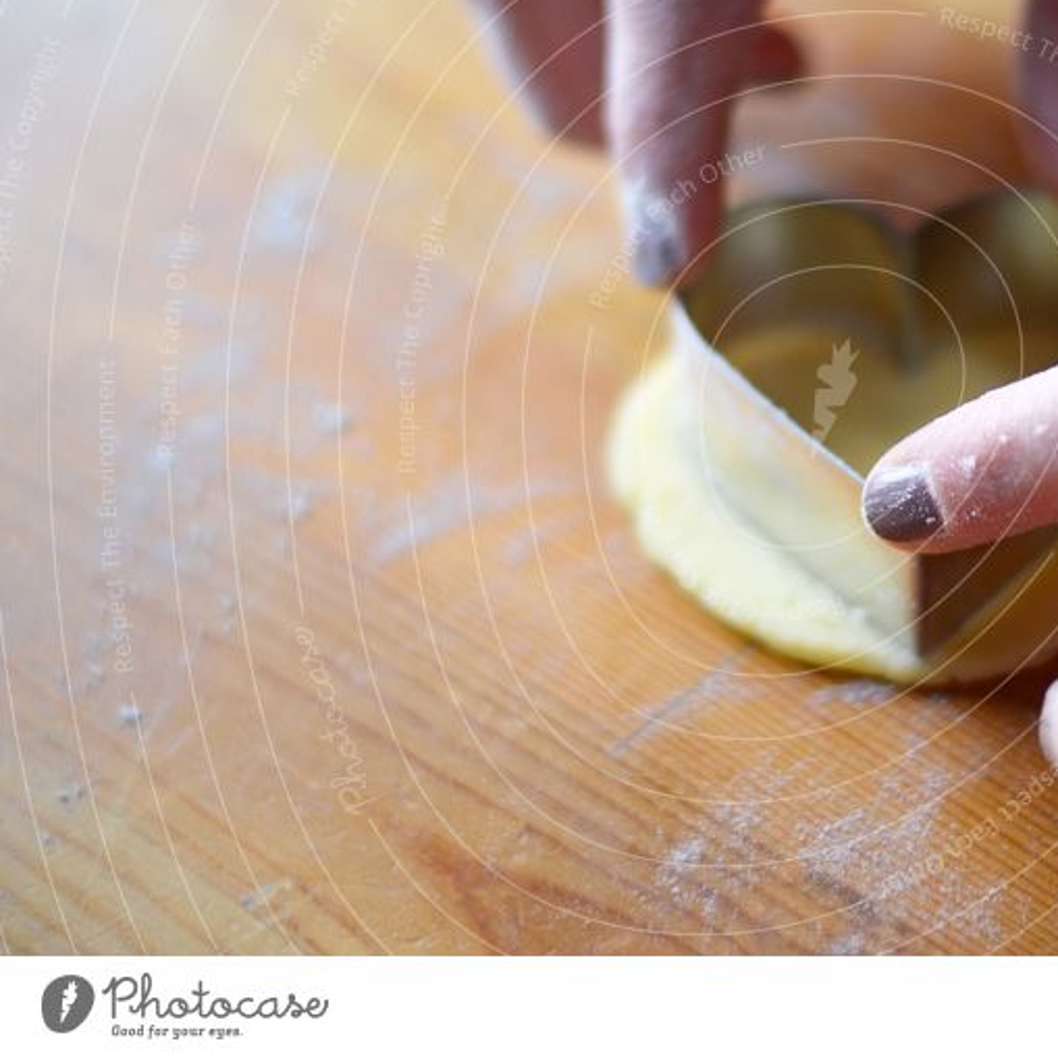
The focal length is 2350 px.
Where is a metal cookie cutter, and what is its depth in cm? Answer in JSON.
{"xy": [869, 379], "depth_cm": 29.3}
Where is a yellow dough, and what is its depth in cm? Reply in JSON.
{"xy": [826, 616], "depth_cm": 27.5}
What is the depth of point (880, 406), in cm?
28.8
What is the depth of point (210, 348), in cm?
30.0
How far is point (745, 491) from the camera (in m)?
0.28
